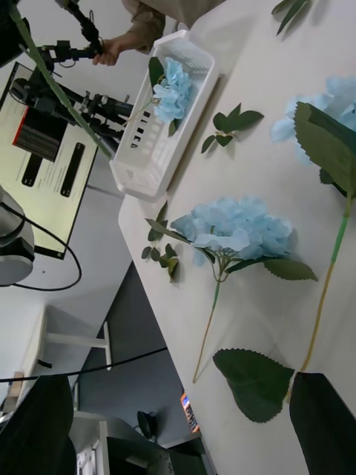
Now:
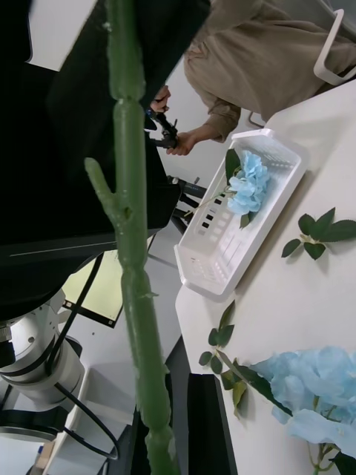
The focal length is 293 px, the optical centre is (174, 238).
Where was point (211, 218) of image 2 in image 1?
[142, 131]
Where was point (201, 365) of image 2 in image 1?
[143, 259]
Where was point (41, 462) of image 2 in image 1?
[13, 392]
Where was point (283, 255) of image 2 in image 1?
[202, 151]
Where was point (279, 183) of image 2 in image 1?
[199, 88]
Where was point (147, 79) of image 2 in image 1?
moved
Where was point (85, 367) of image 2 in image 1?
[41, 305]
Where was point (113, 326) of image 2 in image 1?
[62, 258]
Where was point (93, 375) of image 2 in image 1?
[51, 311]
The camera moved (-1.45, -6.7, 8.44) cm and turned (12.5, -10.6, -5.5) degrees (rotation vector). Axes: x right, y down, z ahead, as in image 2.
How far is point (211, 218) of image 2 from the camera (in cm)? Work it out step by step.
Match in image 1: (142, 131)
Lens distortion: small
With the camera's turn undone = (142, 131) rotated by (-12.5, 10.6, 5.5) degrees = (204, 199)
Disparity in y = 199 - 218 = -19 px
Pixels from centre = 199 - 238 = -39 px
Depth = (focal length * move down - pixels from centre * move ahead) / disparity = (293 * (-6.7) - (-39) * 8.44) / (-19) = (-1963.1 - (-329.16)) / (-19) = -1633.94 / (-19) = 86.0 cm
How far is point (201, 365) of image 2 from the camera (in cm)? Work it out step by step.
Match in image 1: (143, 259)
Lens distortion: small
With the camera's turn undone = (143, 259) rotated by (-12.5, 10.6, 5.5) degrees = (192, 325)
Disparity in y = 325 - 365 = -40 px
Pixels from centre = 325 - 238 = 87 px
Depth = (focal length * move down - pixels from centre * move ahead) / disparity = (293 * (-6.7) - 87 * 8.44) / (-40) = (-1963.1 - 734.28) / (-40) = -2697.38 / (-40) = 67.4 cm
